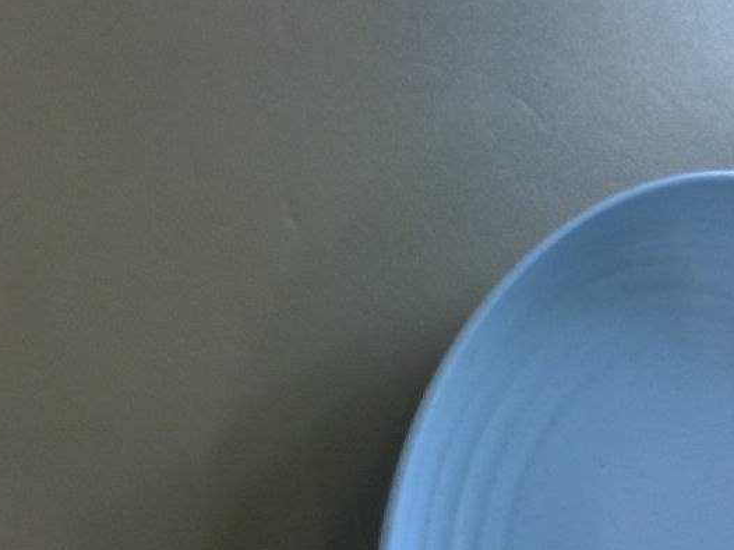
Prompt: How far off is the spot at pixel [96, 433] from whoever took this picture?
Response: ~150 millimetres

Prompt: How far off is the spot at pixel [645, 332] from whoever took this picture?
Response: ~191 millimetres

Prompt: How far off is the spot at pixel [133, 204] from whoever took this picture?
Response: ~159 millimetres

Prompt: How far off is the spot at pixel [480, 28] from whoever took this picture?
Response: ~195 millimetres

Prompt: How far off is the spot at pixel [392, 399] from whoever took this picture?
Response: ~173 millimetres

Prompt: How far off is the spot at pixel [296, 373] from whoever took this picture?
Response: ~166 millimetres

